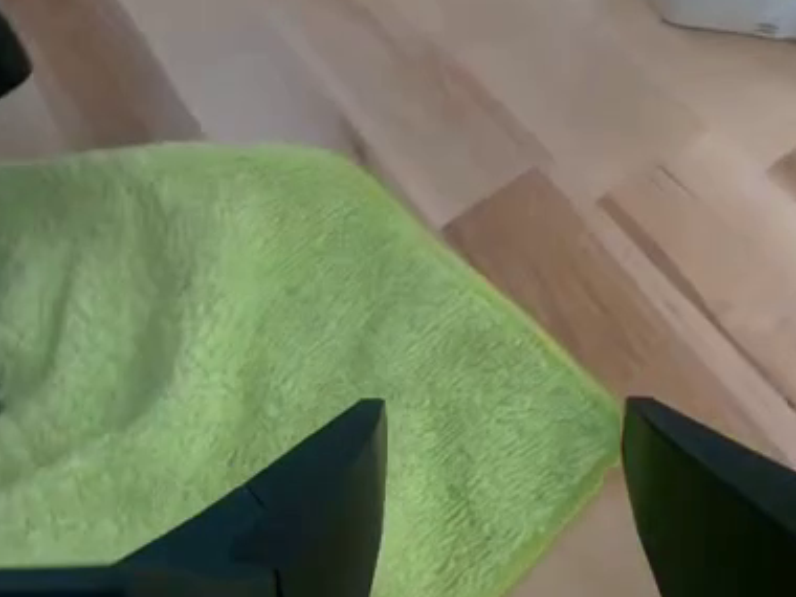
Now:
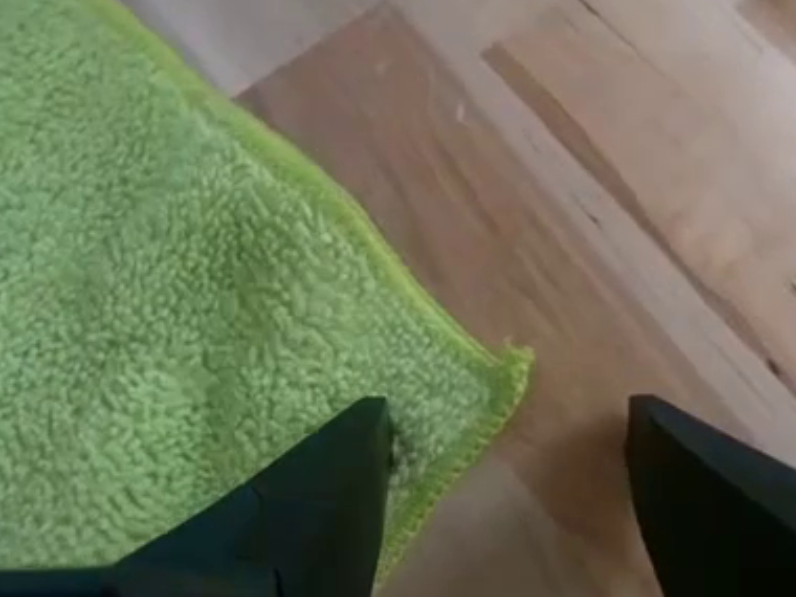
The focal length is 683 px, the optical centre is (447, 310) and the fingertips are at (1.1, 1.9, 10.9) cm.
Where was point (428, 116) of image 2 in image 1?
[562, 241]
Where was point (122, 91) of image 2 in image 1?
[374, 232]
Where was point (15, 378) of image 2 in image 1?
[317, 404]
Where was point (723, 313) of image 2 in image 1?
[756, 368]
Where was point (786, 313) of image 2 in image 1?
out of view
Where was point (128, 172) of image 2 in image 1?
[377, 276]
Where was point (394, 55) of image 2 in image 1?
[540, 202]
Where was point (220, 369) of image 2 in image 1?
[445, 408]
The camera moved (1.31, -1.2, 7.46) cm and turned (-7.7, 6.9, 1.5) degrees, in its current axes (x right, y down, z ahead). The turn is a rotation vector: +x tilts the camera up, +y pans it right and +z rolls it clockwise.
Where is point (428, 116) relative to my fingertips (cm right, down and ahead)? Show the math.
Same point in image 1: (562, 241)
Lens distortion: small
Without the rotation = (562, 241) rotated by (7.7, -6.9, -1.5) degrees = (477, 146)
Parallax in x = 477 − 428 = 49 px
Pixels from centre = 477 − 447 = 30 px
Depth = (focal length × move right − pixels from centre × move ahead) ÷ parallax = (683 × 1.31 − 30 × 7.46) ÷ 49 = (894.73 − 223.8) ÷ 49 = 670.93 ÷ 49 = 13.7 cm
Right of the camera = (x − centre x) × depth ÷ focal length = (428 − 447) × 13.7 ÷ 683 = -0.4 cm
Down from the camera = (y − centre y) × depth ÷ focal length = (116 − 310) × 13.7 ÷ 683 = -3.9 cm
From the fingertips = (right, down, depth) − fingertips = (-0.4, -3.9, 13.7) − (1.1, 1.9, 10.9) = (-1.5, -5.8, 2.8) cm
Would closing now pinch that exact spot? no
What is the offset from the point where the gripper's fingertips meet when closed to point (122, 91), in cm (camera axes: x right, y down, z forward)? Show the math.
Same point in image 1: (374, 232)
Lens distortion: small
Without the rotation = (374, 232) rotated by (7.7, -6.9, -1.5) degrees = (283, 137)
Parallax in x = 283 − 122 = 161 px
Pixels from centre = 283 − 447 = -164 px
Depth = (focal length × move right − pixels from centre × move ahead) ÷ parallax = (683 × 1.31 − (-164) × 7.46) ÷ 161 = (894.73 − (-1223.44)) ÷ 161 = 2118.17 ÷ 161 = 13.2 cm
Right of the camera = (x − centre x) × depth ÷ focal length = (122 − 447) × 13.2 ÷ 683 = -6.3 cm
Down from the camera = (y − centre y) × depth ÷ focal length = (91 − 310) × 13.2 ÷ 683 = -4.2 cm
From the fingertips = (right, down, depth) − fingertips = (-6.3, -4.2, 13.2) − (1.1, 1.9, 10.9) = (-7.4, -6.1, 2.3) cm
Would closing now pinch that exact spot? no
